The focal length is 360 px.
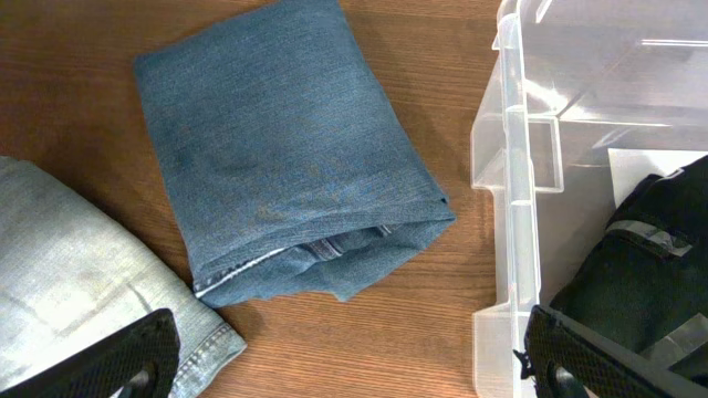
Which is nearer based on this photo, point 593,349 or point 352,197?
point 593,349

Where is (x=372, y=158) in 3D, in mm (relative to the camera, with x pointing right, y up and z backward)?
(13, 31, -268)

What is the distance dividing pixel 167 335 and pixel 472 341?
245 millimetres

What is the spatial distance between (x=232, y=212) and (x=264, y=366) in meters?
0.126

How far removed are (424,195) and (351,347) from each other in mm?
132

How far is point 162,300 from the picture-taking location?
0.266 metres

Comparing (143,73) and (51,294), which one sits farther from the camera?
(143,73)

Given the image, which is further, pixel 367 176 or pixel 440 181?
pixel 440 181

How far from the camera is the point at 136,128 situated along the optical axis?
347 mm

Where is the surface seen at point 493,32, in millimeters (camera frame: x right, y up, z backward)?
(140, 169, -360)

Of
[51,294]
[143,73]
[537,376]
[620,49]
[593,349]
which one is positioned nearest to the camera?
[593,349]

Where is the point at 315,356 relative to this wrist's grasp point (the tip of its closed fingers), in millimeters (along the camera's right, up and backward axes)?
(-30, -89, -185)

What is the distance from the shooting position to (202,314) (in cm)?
26.9

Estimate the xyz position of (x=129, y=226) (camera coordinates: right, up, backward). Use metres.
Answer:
(-0.201, -0.023, -0.318)

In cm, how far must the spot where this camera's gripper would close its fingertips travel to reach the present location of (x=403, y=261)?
19.0

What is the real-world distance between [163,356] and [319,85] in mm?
241

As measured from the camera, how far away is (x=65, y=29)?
38.8cm

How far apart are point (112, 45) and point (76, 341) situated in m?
0.299

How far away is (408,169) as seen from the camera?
26.8cm

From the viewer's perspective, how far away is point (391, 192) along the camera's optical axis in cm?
25.9

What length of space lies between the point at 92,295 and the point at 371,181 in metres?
0.223

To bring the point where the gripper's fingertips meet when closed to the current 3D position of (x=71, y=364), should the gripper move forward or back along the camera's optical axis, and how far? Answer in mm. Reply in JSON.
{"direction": "back", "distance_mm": 30}

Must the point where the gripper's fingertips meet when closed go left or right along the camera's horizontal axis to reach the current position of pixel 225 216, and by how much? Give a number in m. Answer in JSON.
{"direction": "left", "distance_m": 0.090}

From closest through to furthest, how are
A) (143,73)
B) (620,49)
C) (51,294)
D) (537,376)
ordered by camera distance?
(537,376) → (620,49) → (51,294) → (143,73)

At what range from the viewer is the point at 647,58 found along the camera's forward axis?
234 mm

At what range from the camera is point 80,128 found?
35.0 centimetres

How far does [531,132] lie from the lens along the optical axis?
0.321 m
